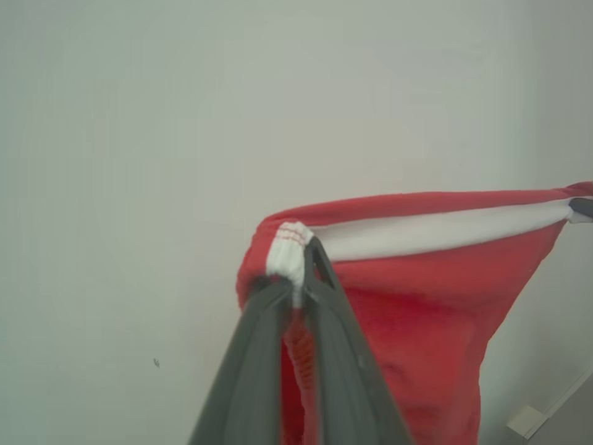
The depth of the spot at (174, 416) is 254 millimeters.
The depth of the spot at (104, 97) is 270 millimeters.
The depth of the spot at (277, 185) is 342 millimeters.
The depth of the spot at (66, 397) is 211 millimeters.
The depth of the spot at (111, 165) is 274 millimeters.
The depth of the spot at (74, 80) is 260 millimeters.
